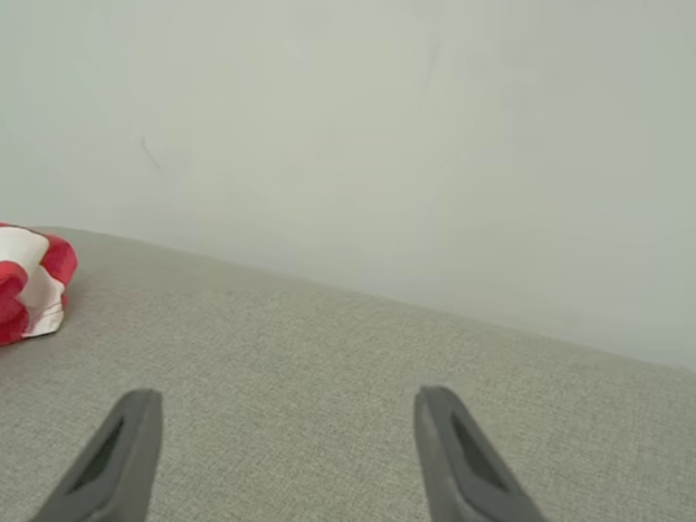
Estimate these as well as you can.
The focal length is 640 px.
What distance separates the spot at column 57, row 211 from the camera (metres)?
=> ~0.770 m
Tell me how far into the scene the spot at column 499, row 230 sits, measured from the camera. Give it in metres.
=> ~0.527 m
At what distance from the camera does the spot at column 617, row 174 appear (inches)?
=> ~18.5 in
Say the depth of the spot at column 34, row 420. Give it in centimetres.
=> ~30.0 cm
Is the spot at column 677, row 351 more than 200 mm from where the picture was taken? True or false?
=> true
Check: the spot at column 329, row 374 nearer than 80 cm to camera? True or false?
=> true
